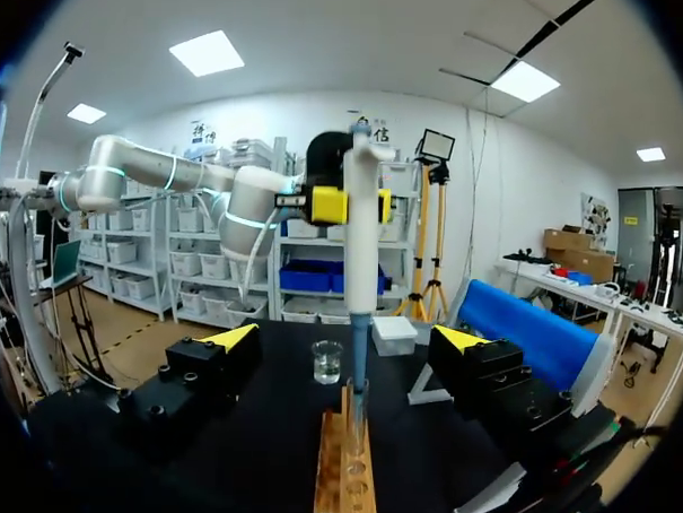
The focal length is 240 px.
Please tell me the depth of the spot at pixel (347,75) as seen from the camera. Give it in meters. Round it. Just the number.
1.9
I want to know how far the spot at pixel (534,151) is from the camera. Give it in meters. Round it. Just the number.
2.3
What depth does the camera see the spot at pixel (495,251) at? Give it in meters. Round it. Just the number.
2.4
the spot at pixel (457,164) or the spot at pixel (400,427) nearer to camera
spot at pixel (400,427)
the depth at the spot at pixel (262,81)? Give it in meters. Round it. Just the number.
2.0
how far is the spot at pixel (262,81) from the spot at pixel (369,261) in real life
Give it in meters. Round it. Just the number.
2.8
